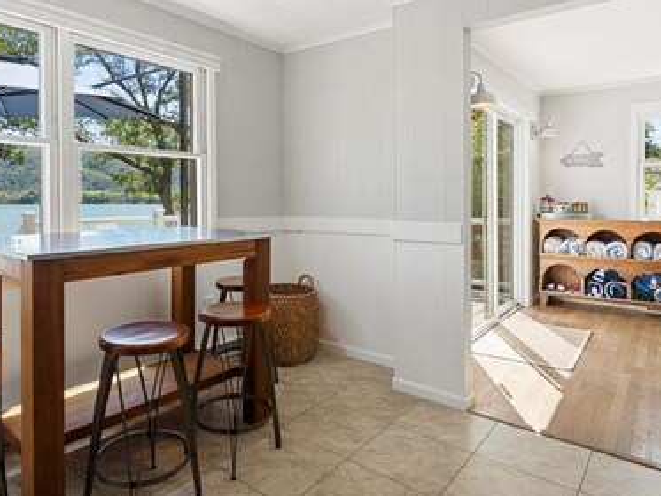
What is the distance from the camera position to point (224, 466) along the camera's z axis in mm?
2146

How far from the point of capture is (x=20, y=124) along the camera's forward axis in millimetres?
2255

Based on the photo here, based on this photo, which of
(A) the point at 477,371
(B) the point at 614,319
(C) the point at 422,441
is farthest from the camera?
(B) the point at 614,319

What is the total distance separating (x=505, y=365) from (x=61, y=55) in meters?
3.49

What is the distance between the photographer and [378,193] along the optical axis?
3.45 metres

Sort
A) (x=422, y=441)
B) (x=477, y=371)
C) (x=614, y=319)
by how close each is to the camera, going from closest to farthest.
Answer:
(x=422, y=441) < (x=477, y=371) < (x=614, y=319)

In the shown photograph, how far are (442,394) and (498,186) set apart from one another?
251 cm

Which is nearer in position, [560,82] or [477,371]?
[477,371]

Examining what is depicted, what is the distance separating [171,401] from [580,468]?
1.84 metres

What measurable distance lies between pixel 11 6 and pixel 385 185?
2.47 metres

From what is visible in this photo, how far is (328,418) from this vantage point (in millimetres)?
2647

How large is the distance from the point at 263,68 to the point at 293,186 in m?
0.99

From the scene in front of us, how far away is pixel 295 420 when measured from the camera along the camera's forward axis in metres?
2.61

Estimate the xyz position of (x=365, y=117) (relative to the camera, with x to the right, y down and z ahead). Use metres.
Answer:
(0.25, -0.97, 3.43)

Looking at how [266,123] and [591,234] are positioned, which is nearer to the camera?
[266,123]

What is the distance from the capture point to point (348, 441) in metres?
2.42

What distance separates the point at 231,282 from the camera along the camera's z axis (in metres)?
3.07

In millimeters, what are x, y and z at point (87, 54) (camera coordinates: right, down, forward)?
(-1409, -1126, 2508)

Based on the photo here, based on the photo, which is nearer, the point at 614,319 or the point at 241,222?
the point at 241,222

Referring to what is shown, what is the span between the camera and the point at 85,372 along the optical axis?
2547 millimetres

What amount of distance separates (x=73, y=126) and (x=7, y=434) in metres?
1.55

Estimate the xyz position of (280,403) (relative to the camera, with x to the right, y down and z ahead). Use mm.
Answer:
(-305, 887, 2809)

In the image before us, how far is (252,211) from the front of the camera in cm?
362
